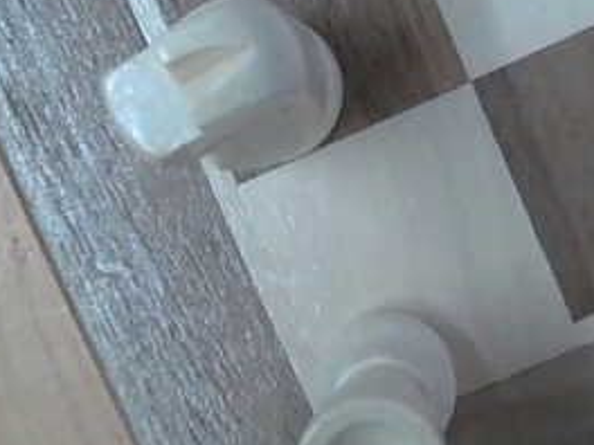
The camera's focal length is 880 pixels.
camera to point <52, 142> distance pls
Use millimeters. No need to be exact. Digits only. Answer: 108
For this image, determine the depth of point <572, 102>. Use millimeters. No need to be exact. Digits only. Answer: 98
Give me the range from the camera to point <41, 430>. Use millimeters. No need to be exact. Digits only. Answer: 139
